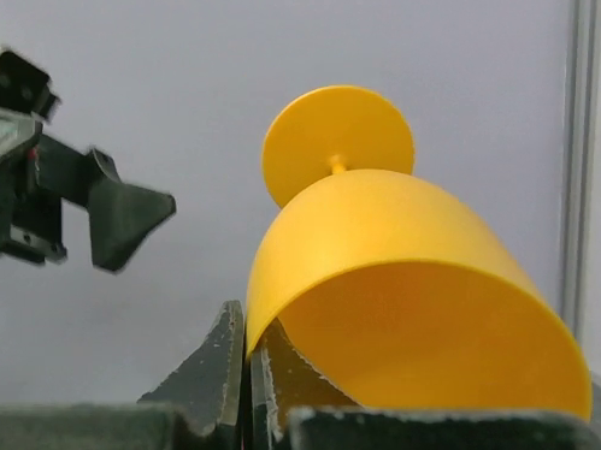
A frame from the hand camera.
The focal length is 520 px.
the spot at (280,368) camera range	9 cm
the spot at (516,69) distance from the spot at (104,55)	58 cm
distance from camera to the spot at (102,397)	74 cm
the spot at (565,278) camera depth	92 cm
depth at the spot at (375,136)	25 cm
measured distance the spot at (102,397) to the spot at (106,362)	6 cm
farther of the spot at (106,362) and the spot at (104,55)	the spot at (106,362)
